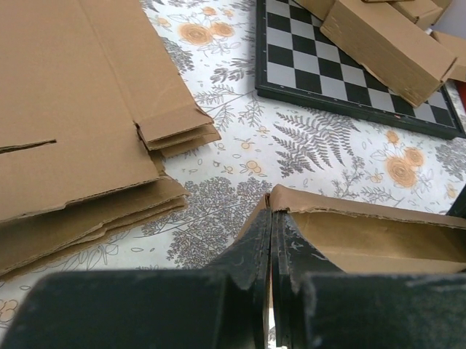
[request] Is the paper box at 372,238 leftwards compared to the claw? Write 1 for yes and 0 for no.
[reply] 0
[request] If I wanted my jaws lined up with the chessboard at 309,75, how far would I slide sideways in cm?
[reply] Close to 3.9 centimeters to the right.
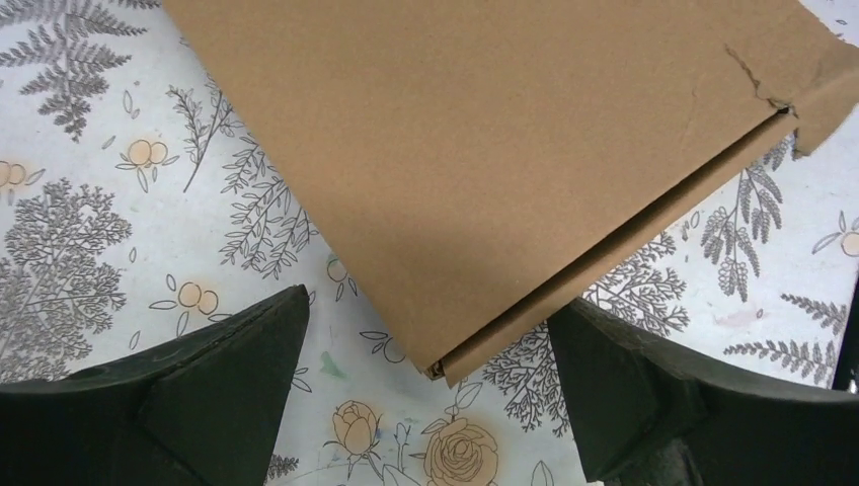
[request] Is the box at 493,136 leftwards compared to the claw? Write 1 for yes and 0 for no.
[reply] 0
